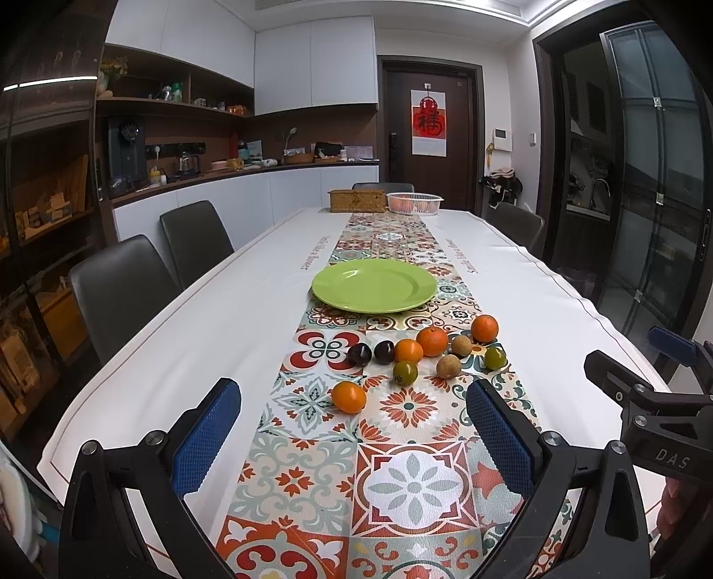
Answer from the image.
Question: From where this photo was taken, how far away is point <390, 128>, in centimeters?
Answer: 216.4

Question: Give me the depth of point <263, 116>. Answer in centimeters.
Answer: 182.3

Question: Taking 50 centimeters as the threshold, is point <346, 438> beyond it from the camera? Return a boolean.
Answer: false

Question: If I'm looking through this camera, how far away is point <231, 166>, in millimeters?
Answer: 1867

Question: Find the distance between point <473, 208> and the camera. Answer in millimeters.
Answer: 2327

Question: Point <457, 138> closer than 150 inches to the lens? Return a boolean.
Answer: true

